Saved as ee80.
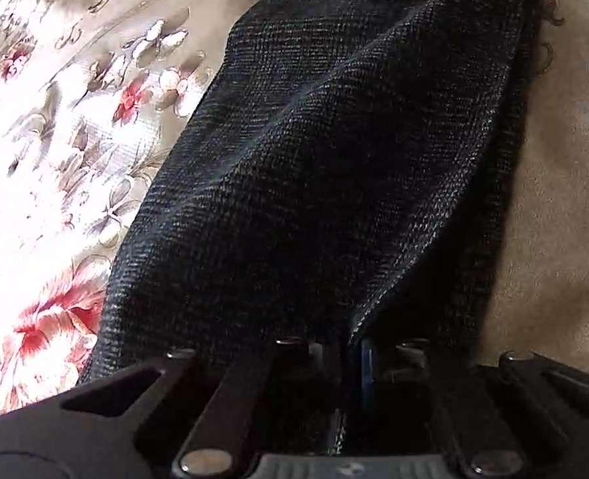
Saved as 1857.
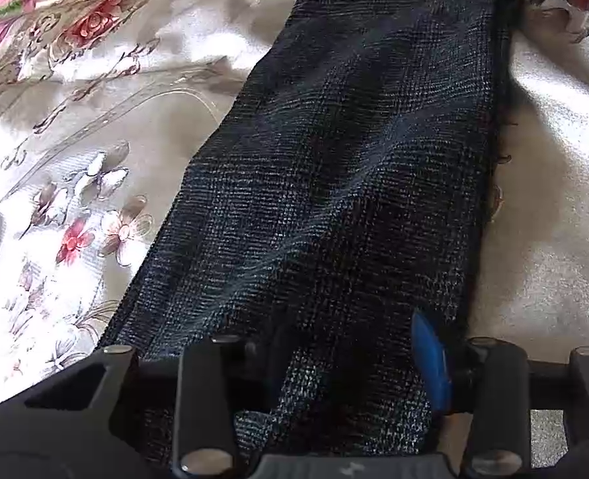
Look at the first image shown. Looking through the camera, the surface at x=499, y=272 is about 14.6 centimetres away.
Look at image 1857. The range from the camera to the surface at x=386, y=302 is 15.6 centimetres.
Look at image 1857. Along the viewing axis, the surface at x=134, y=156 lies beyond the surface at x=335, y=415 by 16.5 centimetres.
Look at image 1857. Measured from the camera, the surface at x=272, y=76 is 27.7 centimetres away.
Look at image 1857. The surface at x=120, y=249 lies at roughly 26.3 centimetres from the camera.
